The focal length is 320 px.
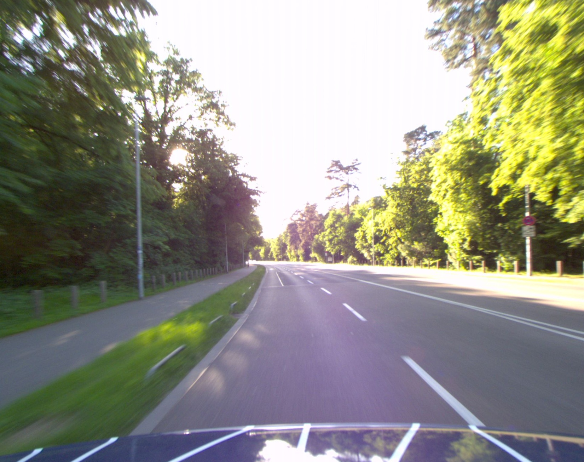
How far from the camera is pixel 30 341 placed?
7.31 metres

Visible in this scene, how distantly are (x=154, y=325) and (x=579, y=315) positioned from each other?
35.5ft

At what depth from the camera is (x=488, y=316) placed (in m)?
8.06

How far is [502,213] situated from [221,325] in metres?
24.6

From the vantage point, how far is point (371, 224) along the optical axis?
1969 inches

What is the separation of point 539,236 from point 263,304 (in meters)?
19.7

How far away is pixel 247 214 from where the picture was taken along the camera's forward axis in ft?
135

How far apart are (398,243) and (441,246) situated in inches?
259

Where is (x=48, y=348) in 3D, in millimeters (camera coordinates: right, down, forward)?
(-4948, 2415, 6628)

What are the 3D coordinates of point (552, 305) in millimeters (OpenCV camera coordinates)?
(7654, 2189, 8885)

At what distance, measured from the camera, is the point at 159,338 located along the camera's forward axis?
6.61 m

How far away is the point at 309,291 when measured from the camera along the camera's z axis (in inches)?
642

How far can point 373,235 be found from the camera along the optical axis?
47988mm

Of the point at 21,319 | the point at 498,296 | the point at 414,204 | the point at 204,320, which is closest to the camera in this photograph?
the point at 204,320

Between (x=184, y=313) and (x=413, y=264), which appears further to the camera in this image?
(x=413, y=264)

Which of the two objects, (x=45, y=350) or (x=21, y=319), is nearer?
(x=45, y=350)

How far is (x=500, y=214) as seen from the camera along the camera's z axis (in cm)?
2462

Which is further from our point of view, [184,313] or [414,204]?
[414,204]

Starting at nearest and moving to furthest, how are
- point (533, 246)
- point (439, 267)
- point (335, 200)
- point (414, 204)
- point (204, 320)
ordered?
point (204, 320) < point (533, 246) < point (439, 267) < point (414, 204) < point (335, 200)

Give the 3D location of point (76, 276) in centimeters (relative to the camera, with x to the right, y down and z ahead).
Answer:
(-1074, 233, 1658)

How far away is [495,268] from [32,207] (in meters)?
28.9

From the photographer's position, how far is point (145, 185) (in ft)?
60.5

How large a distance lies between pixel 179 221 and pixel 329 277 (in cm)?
1511
